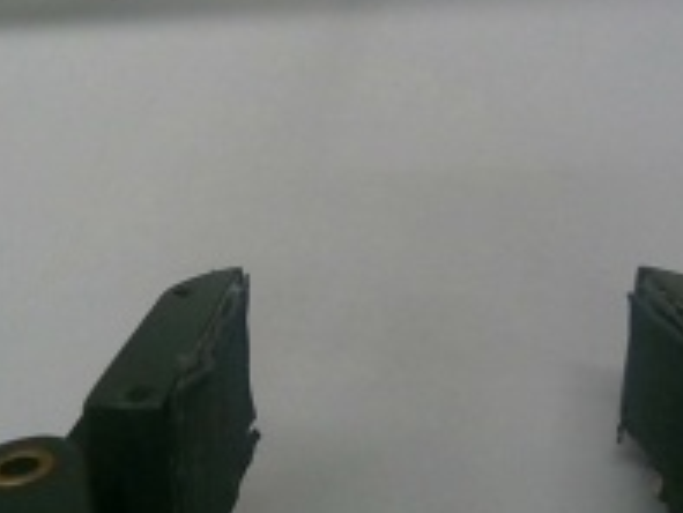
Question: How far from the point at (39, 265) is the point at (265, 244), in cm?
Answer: 4.9 cm

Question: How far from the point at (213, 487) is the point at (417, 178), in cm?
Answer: 8.6 cm

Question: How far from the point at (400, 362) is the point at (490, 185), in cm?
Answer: 4.1 cm

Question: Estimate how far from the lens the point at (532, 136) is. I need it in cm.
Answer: 14.9 cm

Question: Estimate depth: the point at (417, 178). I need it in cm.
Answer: 15.0 cm

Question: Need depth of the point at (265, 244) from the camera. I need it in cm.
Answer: 14.9 cm

